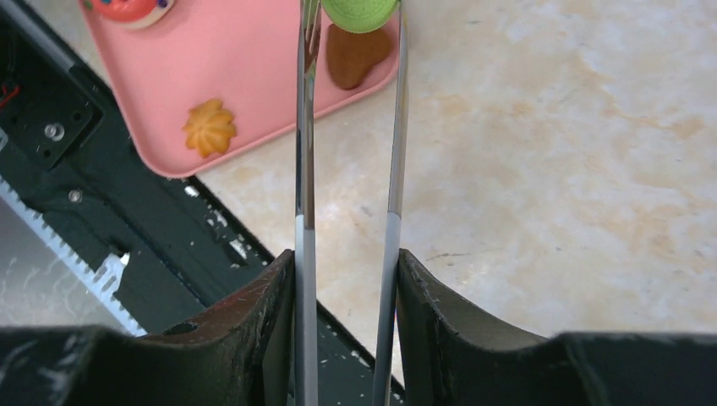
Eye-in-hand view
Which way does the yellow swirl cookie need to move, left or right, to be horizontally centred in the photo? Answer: right
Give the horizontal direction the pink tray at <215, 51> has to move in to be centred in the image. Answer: right
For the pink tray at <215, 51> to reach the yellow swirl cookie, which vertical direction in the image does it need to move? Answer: down
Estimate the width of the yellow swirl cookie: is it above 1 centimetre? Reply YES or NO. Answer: YES
